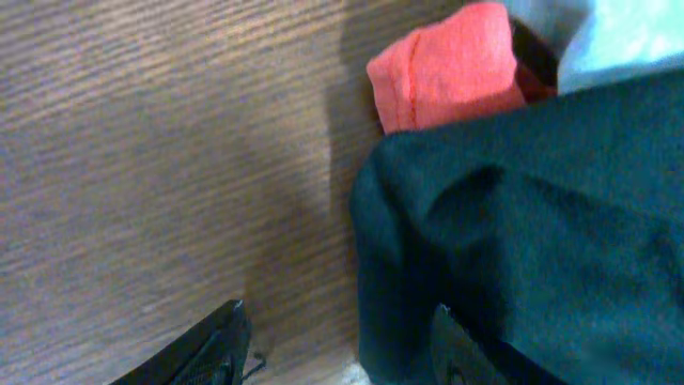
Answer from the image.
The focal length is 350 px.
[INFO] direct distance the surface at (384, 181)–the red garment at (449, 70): 0.03 m
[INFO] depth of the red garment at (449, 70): 0.09 m
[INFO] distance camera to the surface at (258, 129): 0.10 m
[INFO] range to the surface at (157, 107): 0.10 m
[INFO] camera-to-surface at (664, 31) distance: 0.08 m
